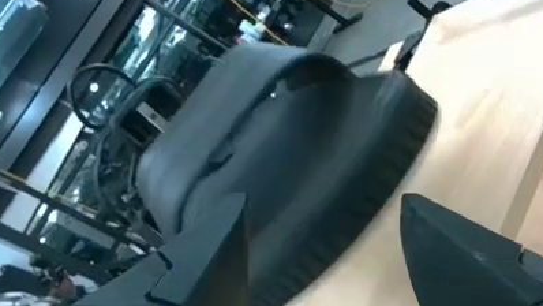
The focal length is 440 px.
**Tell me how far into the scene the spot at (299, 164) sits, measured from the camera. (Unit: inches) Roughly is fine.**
The spot at (299, 164) sits about 7 in away.

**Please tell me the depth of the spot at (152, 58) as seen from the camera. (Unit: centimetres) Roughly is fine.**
Close to 495 cm.

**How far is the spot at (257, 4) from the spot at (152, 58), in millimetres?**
The distance is about 1313 mm.

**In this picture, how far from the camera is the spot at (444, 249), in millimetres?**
Approximately 81 mm.

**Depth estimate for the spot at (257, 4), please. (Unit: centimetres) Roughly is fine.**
Maybe 494 cm.

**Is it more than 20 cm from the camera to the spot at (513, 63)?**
Yes

